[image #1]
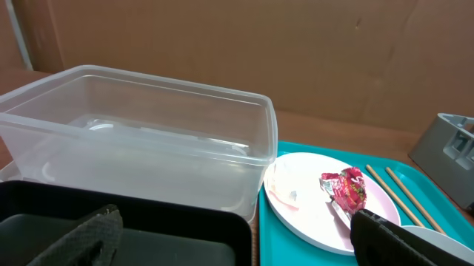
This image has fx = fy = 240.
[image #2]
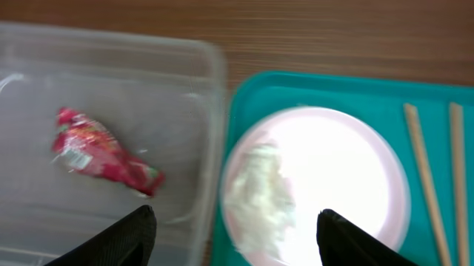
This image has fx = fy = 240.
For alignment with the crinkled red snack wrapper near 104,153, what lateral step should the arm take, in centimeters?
left by 13.9

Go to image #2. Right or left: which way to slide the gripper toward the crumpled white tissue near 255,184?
right

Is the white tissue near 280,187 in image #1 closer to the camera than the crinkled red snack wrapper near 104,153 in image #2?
no

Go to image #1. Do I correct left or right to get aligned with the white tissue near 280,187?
right

